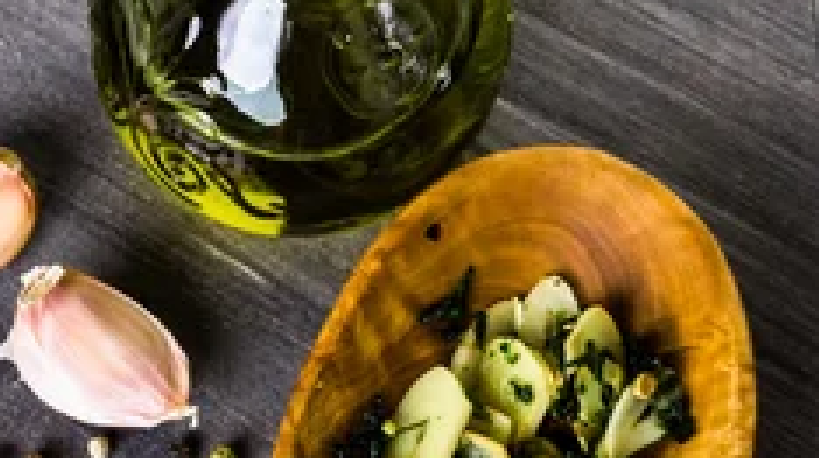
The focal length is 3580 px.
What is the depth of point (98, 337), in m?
0.689
